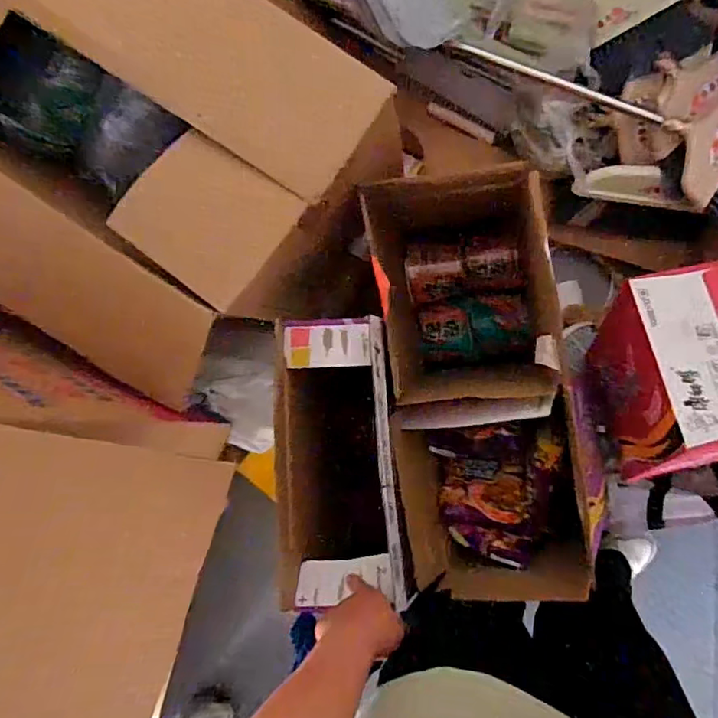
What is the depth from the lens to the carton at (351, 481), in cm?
69.6
